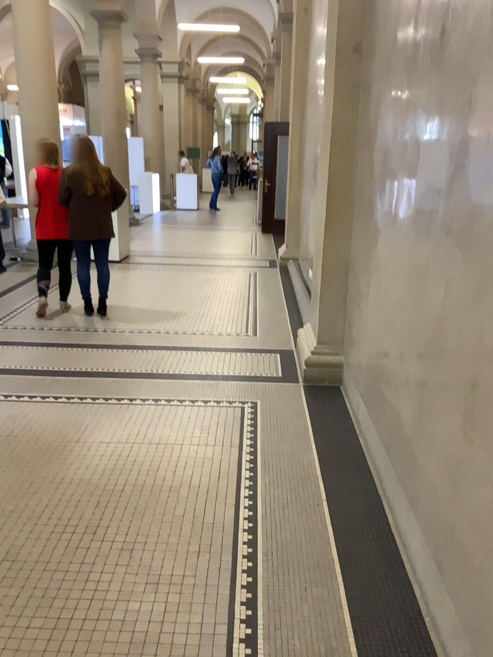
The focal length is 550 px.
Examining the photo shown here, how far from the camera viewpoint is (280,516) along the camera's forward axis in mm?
2406

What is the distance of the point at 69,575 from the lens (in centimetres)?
203

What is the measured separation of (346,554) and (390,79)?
7.21 feet

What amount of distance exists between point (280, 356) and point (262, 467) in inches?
61.5

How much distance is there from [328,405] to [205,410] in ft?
2.62

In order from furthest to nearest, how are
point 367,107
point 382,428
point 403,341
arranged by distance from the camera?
point 367,107 → point 382,428 → point 403,341

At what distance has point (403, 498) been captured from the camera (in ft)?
7.38

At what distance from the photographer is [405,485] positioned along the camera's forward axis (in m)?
2.22

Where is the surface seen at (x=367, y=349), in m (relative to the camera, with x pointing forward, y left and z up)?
(3.04, -0.66, -0.12)

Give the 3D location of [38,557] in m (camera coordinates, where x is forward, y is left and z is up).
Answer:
(2.12, 0.81, -0.89)

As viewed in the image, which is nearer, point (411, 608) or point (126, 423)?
point (411, 608)

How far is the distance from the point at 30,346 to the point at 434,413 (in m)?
3.42

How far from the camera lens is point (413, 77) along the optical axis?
2320 mm

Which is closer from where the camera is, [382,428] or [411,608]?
[411,608]

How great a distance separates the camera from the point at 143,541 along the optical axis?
221cm

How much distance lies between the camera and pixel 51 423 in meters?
3.17

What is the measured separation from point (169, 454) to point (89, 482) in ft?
1.44

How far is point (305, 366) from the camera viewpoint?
4.08 meters

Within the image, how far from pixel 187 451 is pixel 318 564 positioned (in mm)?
998

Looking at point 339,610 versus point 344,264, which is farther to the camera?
point 344,264

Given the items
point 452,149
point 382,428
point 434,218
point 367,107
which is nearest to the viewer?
point 452,149

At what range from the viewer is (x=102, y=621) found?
72.1 inches

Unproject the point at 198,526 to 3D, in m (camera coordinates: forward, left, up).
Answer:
(2.32, 0.21, -0.84)
